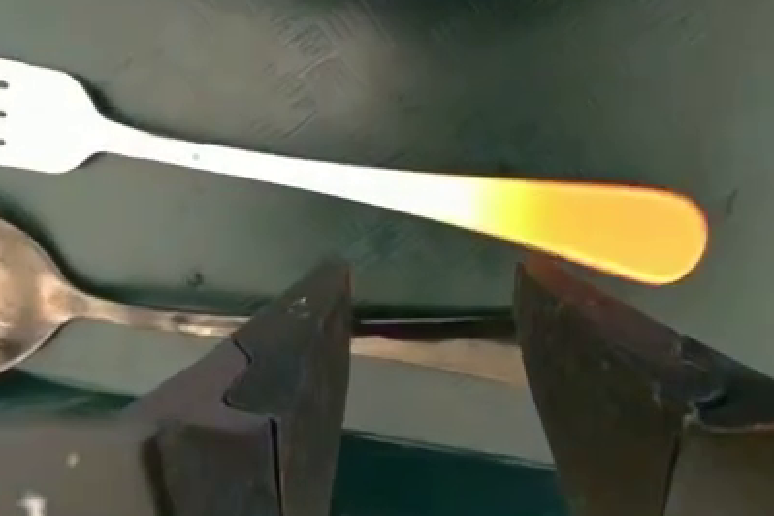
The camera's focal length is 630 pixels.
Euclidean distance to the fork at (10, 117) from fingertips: 11 centimetres
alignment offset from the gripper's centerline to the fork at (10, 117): 10 centimetres to the left / 2 centimetres up
